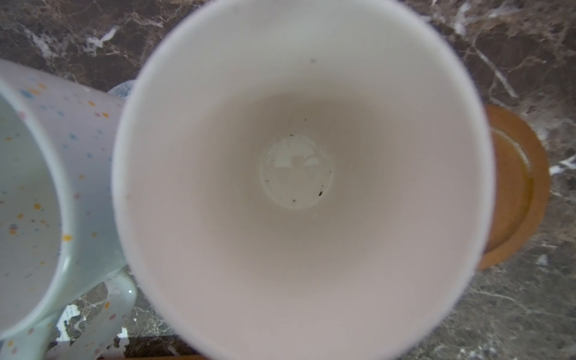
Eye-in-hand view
nearer to lens (the surface at (56, 127) / the surface at (124, 86)): the surface at (56, 127)
the surface at (124, 86) → the surface at (56, 127) length: 11.7cm
the surface at (523, 277) z-depth: 15.4cm
depth at the surface at (95, 300): 17.6cm
range to the surface at (118, 321): 11.2cm
the surface at (517, 328) range from camera: 15.8cm
